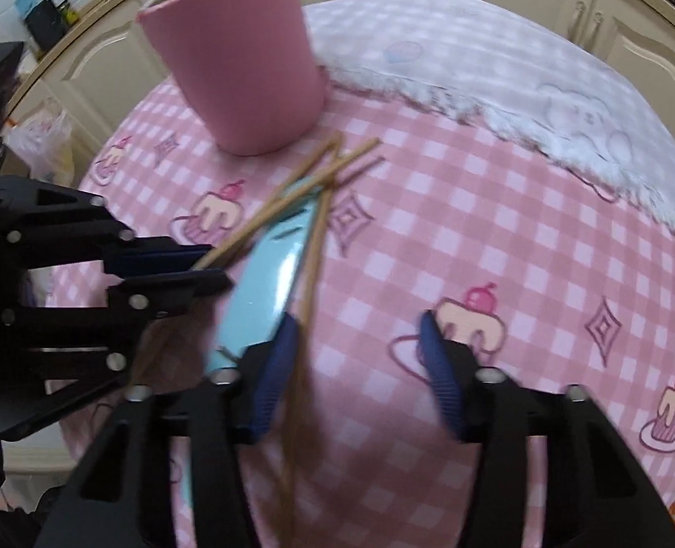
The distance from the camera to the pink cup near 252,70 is 11.8 centimetres.
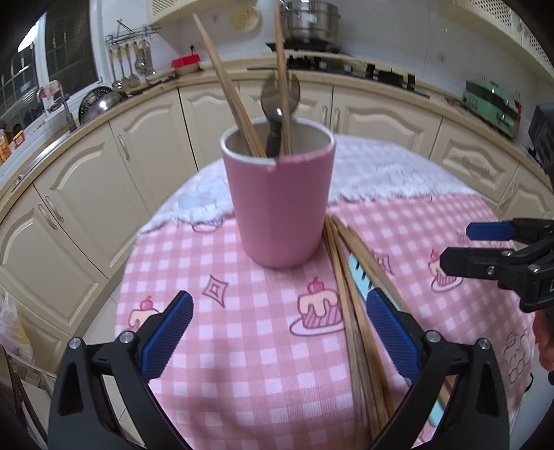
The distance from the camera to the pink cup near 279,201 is 13.4 centimetres.
